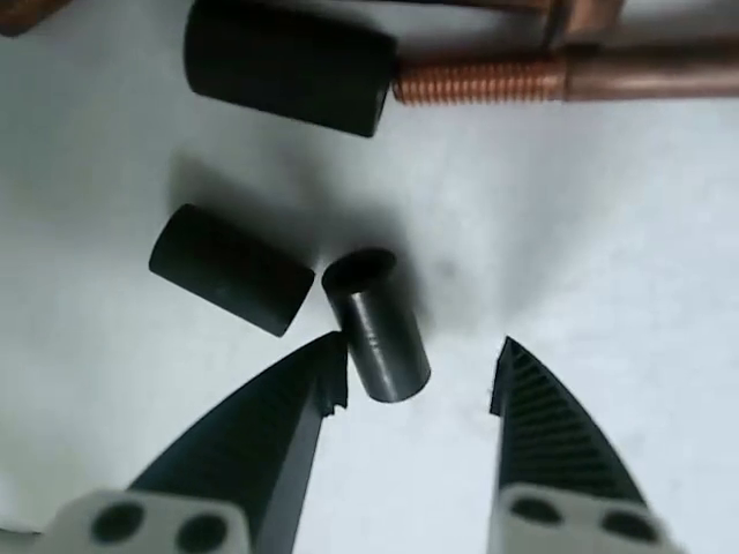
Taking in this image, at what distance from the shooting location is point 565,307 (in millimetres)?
126

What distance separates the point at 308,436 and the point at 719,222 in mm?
97

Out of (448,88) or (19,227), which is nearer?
(448,88)

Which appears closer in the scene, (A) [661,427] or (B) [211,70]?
(B) [211,70]

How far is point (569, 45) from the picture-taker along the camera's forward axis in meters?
0.09

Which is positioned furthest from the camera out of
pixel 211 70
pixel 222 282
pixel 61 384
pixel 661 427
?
pixel 61 384

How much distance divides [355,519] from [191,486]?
120 mm

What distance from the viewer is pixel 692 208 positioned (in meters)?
0.11

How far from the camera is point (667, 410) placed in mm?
139

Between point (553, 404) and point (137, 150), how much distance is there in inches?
4.21

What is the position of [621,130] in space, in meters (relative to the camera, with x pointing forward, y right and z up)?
(0.102, 0.047, 0.029)

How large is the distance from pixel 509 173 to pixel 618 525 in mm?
68

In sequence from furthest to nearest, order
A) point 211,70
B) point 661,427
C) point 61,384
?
point 61,384
point 661,427
point 211,70

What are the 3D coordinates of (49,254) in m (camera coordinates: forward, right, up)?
(0.142, -0.090, 0.006)

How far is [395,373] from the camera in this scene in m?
0.12

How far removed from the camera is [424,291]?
0.426ft

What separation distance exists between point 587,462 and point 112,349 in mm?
135

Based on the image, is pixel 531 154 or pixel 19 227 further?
pixel 19 227

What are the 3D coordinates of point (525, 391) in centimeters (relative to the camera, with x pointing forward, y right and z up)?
(10.8, 3.0, -2.4)

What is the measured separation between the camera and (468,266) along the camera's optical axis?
0.12m

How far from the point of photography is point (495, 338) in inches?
5.29

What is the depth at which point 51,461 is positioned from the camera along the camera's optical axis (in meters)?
0.20

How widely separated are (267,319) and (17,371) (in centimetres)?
10.4
